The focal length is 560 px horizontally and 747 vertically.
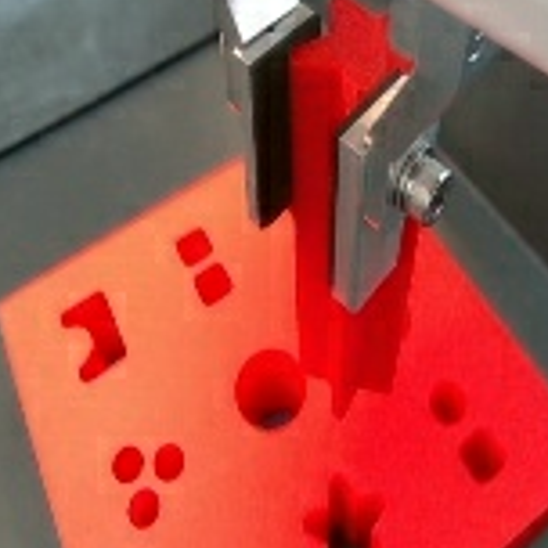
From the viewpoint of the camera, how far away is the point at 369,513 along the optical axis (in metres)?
0.26

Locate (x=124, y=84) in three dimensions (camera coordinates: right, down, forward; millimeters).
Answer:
(-127, -120, 494)

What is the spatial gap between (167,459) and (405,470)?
11.6 centimetres

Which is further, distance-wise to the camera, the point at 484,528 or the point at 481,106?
the point at 481,106

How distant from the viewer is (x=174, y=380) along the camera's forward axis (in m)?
0.29

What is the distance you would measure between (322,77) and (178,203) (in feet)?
0.76

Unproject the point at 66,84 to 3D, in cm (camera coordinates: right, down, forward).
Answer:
(-17.0, -11.5, 47.8)

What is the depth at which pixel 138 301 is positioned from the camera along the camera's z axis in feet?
1.04

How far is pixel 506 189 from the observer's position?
1.248 feet

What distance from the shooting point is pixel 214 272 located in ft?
1.07

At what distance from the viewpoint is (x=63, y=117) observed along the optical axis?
0.48 metres

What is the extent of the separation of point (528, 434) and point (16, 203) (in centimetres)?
37.6

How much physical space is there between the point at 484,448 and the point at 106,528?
0.599 feet

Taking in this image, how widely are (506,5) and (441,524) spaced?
20.9cm

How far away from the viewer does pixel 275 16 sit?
0.438 feet

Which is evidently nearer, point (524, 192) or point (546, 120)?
point (546, 120)

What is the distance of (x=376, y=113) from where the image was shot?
4.49 inches

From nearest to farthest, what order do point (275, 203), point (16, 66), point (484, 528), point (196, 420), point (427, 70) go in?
point (427, 70) < point (275, 203) < point (484, 528) < point (196, 420) < point (16, 66)

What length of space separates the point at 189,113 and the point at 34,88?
12.5 centimetres

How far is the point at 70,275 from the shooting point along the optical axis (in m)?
0.33

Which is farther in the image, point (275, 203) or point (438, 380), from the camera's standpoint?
point (438, 380)

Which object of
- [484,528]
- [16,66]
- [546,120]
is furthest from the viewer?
[16,66]

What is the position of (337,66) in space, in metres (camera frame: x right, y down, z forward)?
(0.014, -0.034, 0.129)
